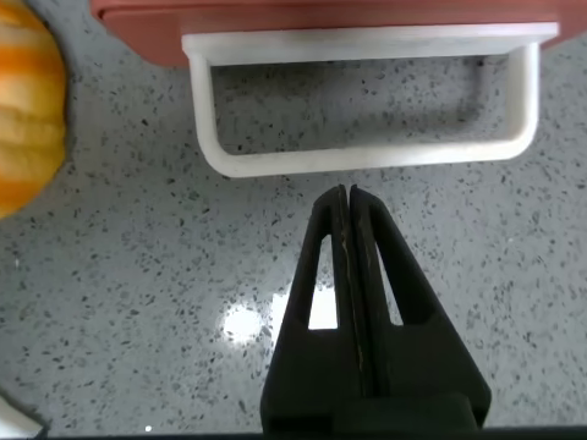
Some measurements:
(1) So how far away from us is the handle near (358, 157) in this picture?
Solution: Somewhere near 16.6 cm.
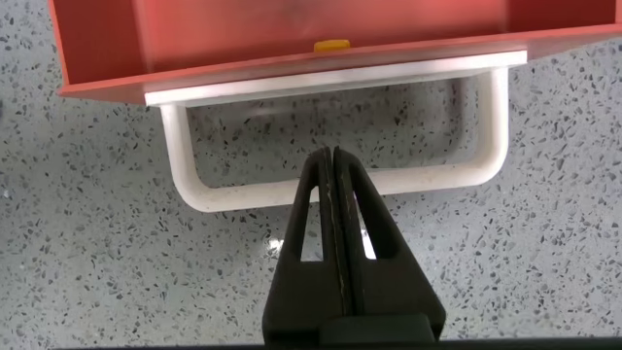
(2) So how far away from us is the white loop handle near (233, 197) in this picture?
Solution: Somewhere near 14.0 cm.
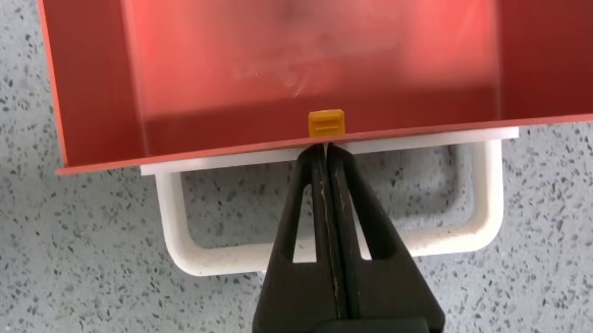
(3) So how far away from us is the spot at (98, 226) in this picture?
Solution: Somewhere near 17.7 cm.
